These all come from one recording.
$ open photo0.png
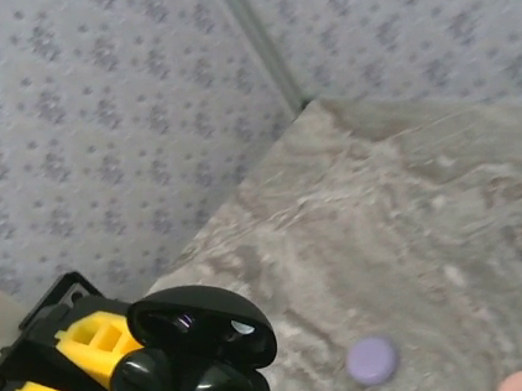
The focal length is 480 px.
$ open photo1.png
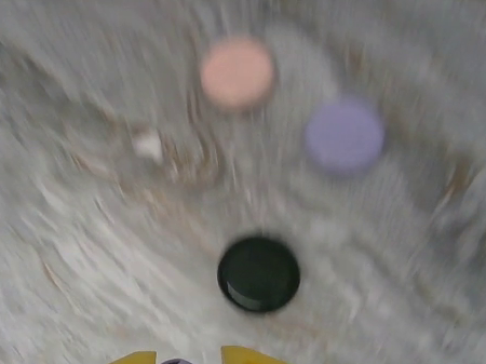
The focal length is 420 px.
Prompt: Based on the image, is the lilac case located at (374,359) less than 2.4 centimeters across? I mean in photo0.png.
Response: No

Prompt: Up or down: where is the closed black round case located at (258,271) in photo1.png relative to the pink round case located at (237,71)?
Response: down

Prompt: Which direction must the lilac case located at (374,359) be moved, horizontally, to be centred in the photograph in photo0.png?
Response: left

